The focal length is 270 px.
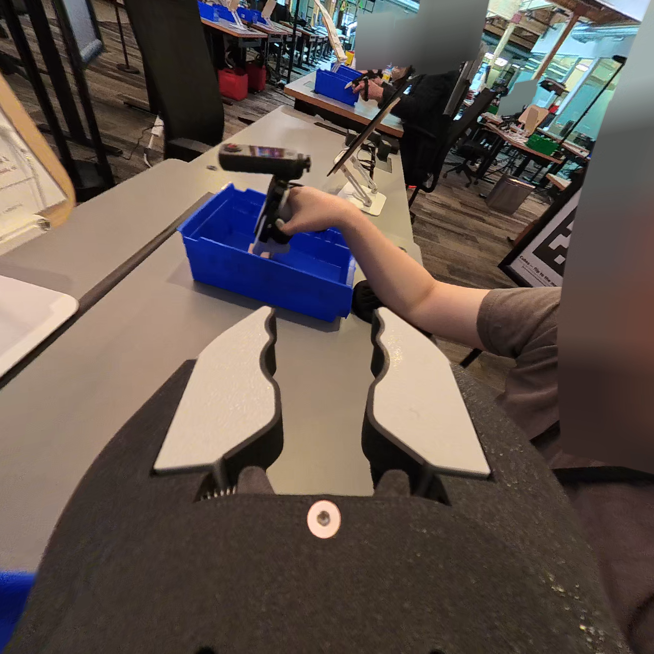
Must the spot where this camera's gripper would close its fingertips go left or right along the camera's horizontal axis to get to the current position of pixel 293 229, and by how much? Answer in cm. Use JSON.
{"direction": "left", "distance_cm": 5.4}

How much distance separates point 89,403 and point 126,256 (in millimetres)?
280

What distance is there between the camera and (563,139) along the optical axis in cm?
413.7

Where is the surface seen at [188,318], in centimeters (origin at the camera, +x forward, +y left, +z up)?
(43.6, 22.0, 1.4)

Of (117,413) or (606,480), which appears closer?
(606,480)

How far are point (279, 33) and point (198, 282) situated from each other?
5.72 m

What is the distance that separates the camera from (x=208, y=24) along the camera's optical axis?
113.86 inches

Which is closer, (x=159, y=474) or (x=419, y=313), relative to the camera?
(x=159, y=474)

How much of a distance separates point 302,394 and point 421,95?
82.21 inches

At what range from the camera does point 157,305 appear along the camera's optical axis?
43.5cm

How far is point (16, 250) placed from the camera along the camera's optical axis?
1.401ft

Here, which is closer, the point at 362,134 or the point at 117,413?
the point at 117,413

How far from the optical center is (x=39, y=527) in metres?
0.24

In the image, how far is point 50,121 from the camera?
1.42 m

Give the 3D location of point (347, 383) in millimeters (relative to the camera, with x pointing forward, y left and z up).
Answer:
(440, -33, -91)

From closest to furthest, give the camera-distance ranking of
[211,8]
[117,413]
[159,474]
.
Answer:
[159,474]
[117,413]
[211,8]

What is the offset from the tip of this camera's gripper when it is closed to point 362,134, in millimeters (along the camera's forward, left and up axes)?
(569, -93, 492)

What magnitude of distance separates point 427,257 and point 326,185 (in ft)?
5.32

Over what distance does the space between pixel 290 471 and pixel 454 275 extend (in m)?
2.37

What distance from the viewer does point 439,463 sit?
0.06 m

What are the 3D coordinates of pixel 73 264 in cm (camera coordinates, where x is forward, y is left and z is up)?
(44.1, 40.7, 10.0)

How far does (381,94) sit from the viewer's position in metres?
1.62

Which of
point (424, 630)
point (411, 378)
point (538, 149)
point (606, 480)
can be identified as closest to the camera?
point (424, 630)

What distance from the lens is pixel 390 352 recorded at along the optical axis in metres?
0.10

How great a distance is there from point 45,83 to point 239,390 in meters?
4.11

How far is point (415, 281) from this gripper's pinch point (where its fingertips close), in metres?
0.39

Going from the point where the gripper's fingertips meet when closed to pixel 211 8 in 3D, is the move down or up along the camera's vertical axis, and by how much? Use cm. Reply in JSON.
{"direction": "up", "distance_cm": 344.5}
